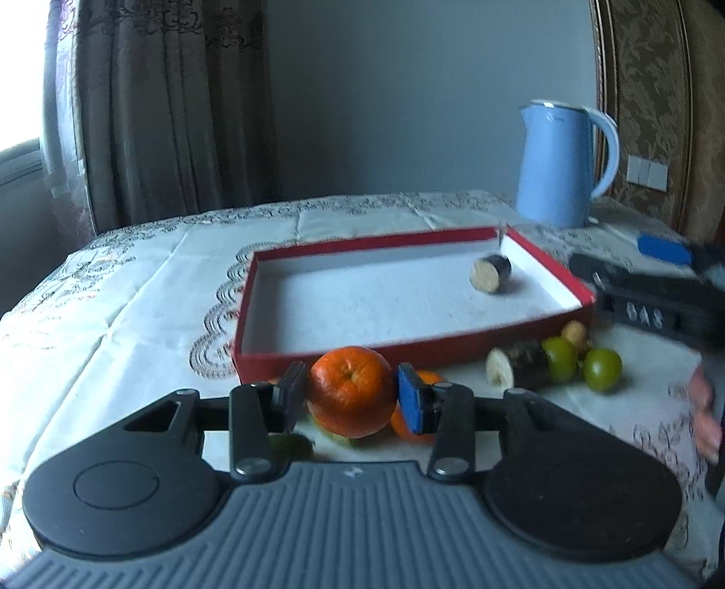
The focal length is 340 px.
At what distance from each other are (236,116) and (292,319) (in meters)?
1.100

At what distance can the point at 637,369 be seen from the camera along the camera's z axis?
21.3cm

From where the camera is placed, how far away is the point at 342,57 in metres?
1.072

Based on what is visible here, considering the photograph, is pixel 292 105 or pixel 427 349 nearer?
pixel 427 349

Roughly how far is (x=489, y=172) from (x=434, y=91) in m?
0.366

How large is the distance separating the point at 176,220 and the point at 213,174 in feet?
1.311

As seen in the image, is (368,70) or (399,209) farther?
(368,70)

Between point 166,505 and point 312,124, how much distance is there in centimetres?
137.2

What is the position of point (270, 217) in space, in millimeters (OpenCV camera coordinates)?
(-155, -130, 599)

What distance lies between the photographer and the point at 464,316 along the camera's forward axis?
0.302m

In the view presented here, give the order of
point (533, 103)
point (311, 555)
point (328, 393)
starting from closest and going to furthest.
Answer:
point (311, 555), point (328, 393), point (533, 103)

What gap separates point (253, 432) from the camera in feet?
0.248

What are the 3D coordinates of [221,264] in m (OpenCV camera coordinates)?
(-0.176, -0.032, 0.426)

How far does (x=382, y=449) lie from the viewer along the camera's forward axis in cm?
18.5

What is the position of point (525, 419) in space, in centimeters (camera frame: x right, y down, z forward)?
(4.4, 3.4, 7.5)

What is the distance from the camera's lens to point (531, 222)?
0.543 meters

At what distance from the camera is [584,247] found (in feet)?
1.462

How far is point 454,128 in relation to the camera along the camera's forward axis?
1112 millimetres

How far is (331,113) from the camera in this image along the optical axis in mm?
1189

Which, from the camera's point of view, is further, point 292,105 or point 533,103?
point 292,105

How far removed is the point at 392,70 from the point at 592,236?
37.68 inches

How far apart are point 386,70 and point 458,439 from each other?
1.309m

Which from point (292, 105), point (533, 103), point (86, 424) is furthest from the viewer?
point (292, 105)
